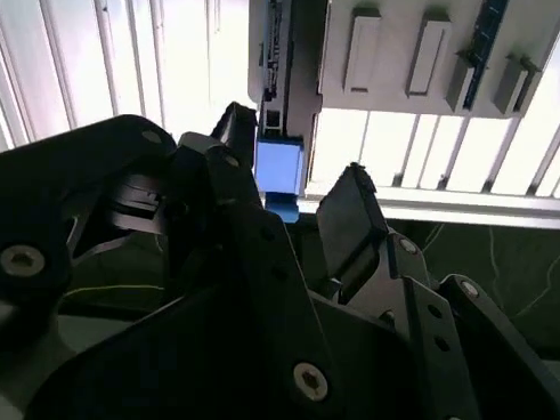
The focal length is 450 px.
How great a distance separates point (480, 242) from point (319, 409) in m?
1.626

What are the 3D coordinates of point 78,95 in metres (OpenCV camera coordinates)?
(-0.163, -0.092, 0.354)

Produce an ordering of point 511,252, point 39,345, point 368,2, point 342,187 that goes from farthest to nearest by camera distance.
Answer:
point 511,252 > point 368,2 > point 342,187 > point 39,345

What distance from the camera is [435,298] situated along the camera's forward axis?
99mm

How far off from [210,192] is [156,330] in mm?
38

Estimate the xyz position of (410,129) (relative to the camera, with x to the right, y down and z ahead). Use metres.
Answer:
(0.105, -0.065, 0.368)

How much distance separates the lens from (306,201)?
418 millimetres

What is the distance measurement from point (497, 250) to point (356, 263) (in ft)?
5.268

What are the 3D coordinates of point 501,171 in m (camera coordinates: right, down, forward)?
(0.189, -0.033, 0.390)

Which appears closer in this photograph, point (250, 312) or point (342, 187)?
point (250, 312)

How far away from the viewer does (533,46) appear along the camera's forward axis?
313 millimetres

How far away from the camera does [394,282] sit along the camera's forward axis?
0.104 metres

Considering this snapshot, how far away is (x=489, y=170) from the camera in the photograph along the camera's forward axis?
392 millimetres

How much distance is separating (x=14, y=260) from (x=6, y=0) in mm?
329

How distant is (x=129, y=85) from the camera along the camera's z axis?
1.140 ft

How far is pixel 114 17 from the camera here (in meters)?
0.313

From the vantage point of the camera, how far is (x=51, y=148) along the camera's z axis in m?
0.084

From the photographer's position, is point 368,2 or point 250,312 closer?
point 250,312

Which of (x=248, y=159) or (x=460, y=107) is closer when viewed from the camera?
(x=248, y=159)

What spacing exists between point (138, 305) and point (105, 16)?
5.253ft

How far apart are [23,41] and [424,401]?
36.7 centimetres

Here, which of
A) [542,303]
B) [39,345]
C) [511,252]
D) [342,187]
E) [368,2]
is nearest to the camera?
[39,345]

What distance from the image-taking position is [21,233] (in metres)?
0.067
